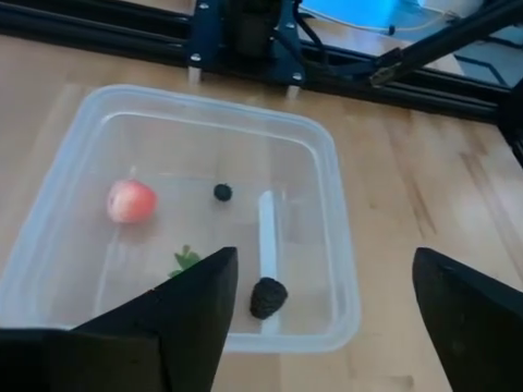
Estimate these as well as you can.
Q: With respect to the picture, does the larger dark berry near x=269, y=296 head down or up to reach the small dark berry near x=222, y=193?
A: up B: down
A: A
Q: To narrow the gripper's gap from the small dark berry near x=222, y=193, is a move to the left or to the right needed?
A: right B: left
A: B
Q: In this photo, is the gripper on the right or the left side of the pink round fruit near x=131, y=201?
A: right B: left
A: A
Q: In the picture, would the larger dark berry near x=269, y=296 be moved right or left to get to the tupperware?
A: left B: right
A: A
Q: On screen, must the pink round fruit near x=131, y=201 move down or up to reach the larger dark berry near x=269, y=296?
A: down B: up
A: A
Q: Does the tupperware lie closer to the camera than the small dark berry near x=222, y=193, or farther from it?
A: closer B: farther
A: A
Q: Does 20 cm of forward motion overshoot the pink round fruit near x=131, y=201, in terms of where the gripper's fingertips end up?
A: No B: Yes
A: B
